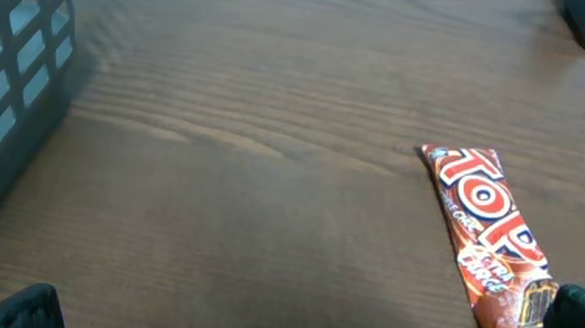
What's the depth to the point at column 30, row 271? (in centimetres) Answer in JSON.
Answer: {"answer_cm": 25.0}
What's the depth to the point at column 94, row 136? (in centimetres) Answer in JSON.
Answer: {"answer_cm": 31.8}
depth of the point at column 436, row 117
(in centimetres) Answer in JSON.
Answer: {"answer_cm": 36.7}
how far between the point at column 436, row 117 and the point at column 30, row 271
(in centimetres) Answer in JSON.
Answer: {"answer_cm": 27.5}
